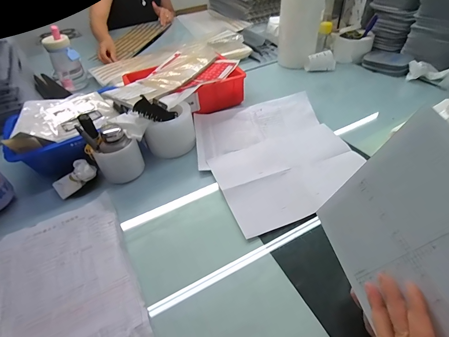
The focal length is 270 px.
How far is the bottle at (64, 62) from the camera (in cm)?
85.4
